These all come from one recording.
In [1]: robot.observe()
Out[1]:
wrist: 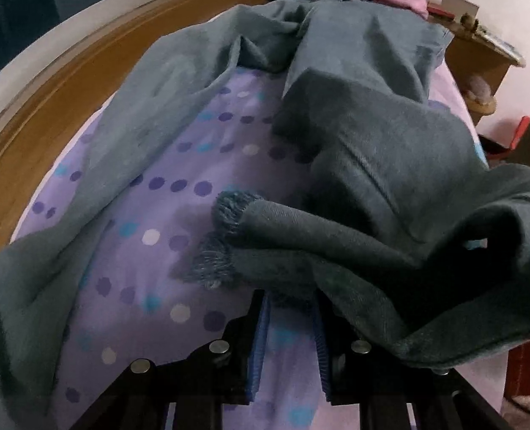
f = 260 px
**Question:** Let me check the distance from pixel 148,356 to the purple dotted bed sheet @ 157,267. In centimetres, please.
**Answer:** 5.5 cm.

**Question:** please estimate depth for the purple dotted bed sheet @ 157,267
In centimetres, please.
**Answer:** 15.2 cm.

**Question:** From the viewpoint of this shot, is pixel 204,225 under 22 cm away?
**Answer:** Yes.

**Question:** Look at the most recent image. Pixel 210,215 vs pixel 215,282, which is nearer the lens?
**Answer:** Pixel 215,282.

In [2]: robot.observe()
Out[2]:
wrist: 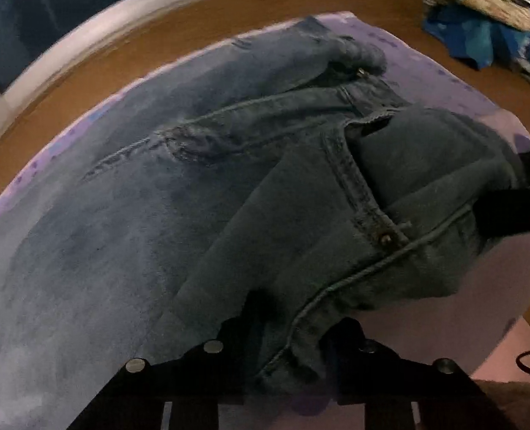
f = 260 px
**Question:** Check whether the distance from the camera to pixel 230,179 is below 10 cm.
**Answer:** No.

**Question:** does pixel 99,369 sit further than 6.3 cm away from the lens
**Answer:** Yes.

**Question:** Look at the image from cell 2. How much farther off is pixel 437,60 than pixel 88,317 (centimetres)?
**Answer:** 15.8 cm.

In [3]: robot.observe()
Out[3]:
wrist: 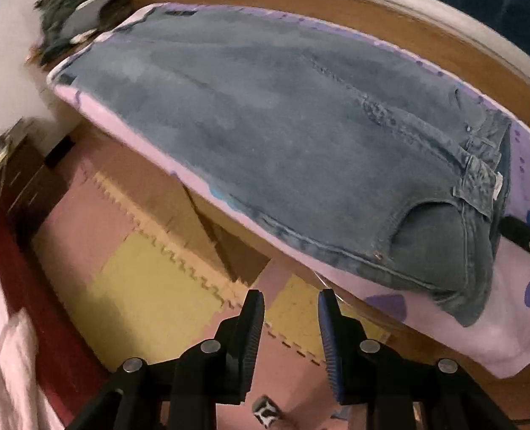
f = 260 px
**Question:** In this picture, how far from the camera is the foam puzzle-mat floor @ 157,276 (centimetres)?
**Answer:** 108.0 cm.

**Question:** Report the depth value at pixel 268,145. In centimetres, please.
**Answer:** 25.7 cm.

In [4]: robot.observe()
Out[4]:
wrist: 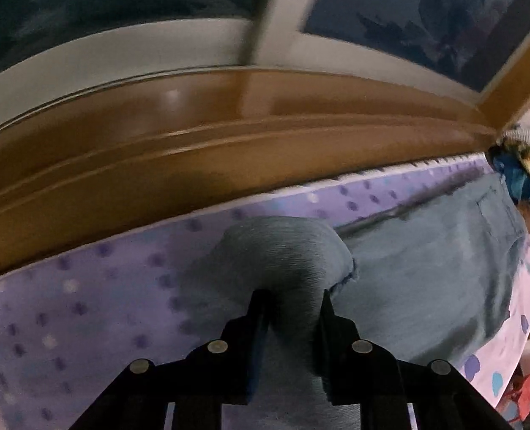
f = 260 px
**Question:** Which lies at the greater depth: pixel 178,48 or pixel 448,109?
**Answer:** Pixel 448,109.

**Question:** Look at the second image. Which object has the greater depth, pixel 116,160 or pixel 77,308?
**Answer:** Pixel 116,160.

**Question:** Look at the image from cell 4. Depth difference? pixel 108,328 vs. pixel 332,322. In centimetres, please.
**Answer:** 8.3 cm.

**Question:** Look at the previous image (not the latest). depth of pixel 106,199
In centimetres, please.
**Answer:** 132.2 cm.

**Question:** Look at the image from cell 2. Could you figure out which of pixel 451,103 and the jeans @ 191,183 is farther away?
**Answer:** Pixel 451,103.

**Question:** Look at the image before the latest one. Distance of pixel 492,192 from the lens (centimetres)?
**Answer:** 19.9 cm.

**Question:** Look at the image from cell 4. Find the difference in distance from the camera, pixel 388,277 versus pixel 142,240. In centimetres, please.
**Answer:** 4.0 cm.

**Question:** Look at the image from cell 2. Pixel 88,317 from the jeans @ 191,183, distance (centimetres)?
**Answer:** 12.1 cm.

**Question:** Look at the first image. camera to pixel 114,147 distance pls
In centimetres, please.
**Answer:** 17.7 cm.

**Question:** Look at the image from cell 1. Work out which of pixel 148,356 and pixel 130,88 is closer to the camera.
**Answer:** Pixel 148,356.

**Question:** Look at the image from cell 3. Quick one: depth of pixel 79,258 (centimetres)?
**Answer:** 115.3 cm.

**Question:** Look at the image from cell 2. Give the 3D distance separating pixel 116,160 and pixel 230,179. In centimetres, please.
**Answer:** 11.4 cm.

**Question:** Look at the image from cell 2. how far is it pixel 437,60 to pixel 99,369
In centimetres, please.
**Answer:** 55.2 cm.

